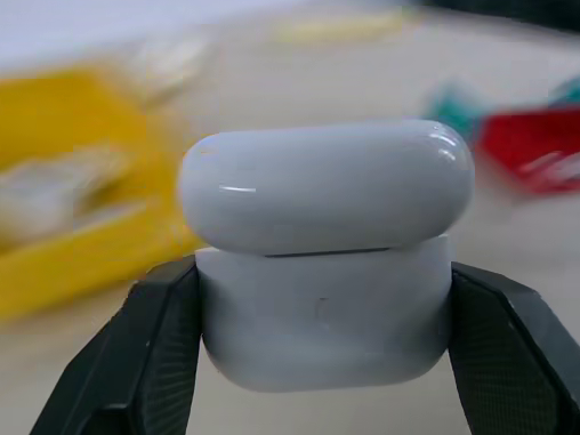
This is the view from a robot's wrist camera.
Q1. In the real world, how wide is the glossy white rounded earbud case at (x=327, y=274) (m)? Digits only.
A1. 0.049

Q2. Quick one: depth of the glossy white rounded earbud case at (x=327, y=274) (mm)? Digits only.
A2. 85

